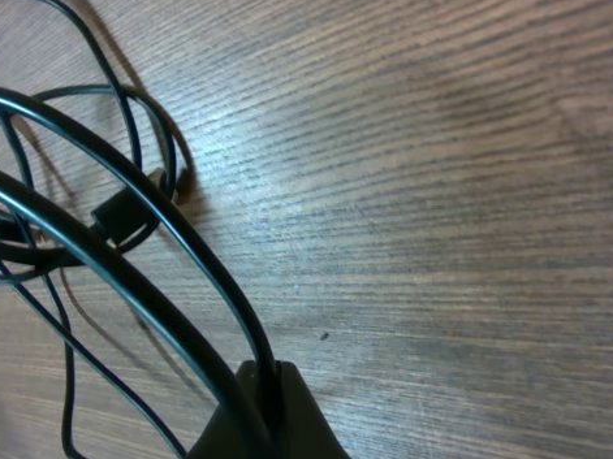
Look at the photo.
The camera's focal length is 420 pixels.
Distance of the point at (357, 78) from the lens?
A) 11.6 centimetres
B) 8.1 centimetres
A
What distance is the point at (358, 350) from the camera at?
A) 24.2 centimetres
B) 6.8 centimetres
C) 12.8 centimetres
C
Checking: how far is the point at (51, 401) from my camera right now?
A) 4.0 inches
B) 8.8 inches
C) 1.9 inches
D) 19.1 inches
B
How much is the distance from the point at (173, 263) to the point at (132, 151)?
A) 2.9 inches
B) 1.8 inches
B
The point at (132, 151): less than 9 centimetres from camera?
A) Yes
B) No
B
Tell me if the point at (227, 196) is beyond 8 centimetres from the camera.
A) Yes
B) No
A
